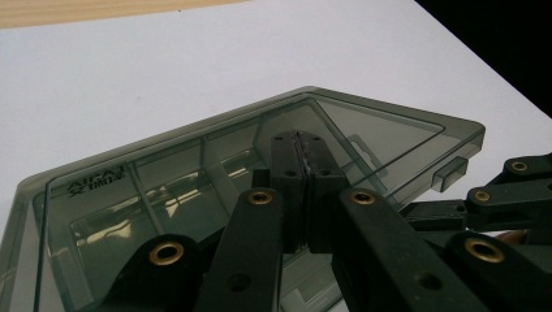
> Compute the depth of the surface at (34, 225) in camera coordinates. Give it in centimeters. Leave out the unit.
13.2
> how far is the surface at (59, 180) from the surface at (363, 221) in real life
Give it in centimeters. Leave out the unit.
16.2
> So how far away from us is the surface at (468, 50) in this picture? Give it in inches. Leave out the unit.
17.2
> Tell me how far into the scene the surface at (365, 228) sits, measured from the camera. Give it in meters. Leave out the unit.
0.064
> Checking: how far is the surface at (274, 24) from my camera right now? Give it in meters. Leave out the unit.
0.344
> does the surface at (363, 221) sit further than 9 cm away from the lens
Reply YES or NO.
NO.
